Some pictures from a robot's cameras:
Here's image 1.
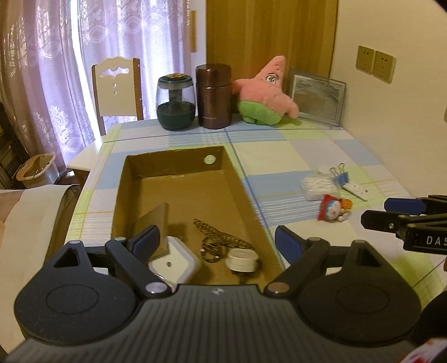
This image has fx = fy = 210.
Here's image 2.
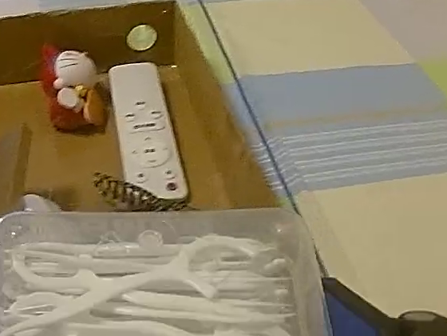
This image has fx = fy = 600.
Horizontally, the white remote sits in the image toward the left.
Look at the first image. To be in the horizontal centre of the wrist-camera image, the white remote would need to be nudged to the left.
